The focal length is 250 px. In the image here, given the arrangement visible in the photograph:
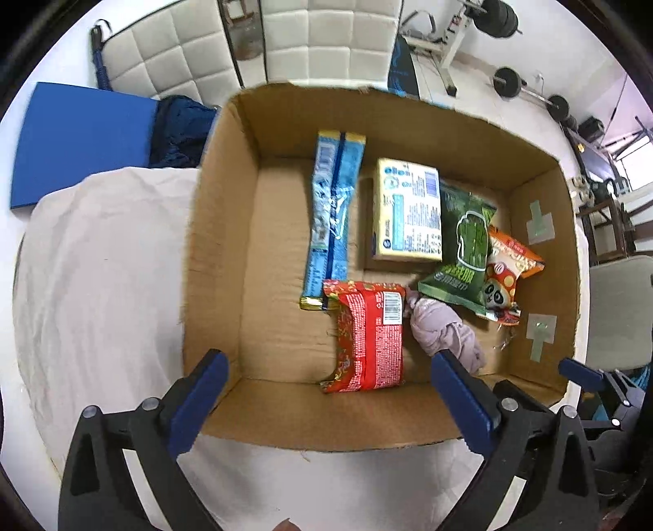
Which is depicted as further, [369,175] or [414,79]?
[414,79]

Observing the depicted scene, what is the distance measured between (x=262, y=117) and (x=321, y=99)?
0.056 m

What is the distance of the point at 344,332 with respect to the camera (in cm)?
22.5

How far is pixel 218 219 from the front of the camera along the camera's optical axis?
0.172m

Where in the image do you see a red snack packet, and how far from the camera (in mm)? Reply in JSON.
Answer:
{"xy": [369, 335], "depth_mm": 213}

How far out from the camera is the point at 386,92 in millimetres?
148

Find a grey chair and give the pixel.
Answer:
(616, 311)

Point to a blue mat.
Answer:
[82, 139]

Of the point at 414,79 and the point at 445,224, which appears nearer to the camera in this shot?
the point at 445,224

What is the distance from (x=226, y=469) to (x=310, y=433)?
180 millimetres

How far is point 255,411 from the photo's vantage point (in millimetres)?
165

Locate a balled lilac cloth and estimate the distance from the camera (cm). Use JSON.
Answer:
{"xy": [443, 333], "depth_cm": 20.7}

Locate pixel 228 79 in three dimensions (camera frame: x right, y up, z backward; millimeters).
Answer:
(-291, 581, -521)

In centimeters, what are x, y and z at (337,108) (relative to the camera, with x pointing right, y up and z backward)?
(0.8, 13.8, -17.1)

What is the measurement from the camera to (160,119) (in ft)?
1.571

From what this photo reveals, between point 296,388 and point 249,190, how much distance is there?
195 millimetres

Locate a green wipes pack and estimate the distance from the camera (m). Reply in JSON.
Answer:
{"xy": [463, 253], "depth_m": 0.205}

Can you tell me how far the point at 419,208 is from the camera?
21.0 centimetres

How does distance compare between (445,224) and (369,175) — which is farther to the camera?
(369,175)

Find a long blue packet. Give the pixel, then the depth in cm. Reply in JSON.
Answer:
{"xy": [333, 213], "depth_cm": 22.9}

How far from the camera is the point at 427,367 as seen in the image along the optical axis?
9.40 inches

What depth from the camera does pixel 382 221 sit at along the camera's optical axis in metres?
0.211

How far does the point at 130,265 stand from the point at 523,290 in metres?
0.475
